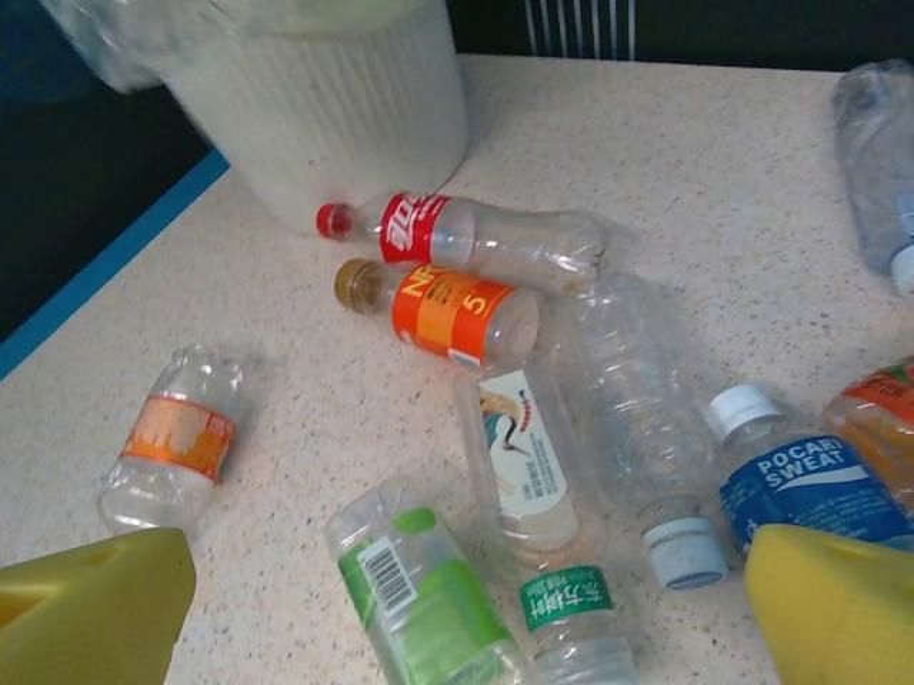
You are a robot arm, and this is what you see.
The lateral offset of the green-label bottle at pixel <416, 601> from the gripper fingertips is 2.0 centimeters left.
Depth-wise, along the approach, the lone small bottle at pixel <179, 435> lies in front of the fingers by 21.6 centimeters.
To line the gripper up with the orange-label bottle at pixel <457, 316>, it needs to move 0.3 centimeters left.
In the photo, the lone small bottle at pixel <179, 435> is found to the left of the gripper.
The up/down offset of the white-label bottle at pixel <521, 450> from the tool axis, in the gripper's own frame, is 9.1 centimeters down.
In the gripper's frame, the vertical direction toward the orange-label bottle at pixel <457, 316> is down.
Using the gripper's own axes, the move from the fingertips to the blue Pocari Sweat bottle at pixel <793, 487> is 13.3 centimeters right, 7.7 centimeters down and 10.9 centimeters forward.
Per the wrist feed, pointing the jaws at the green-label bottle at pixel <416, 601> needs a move down.
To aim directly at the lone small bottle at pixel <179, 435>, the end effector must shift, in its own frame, down.
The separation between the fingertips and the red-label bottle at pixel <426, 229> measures 31.8 centimeters.
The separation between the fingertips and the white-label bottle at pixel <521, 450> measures 17.9 centimeters.
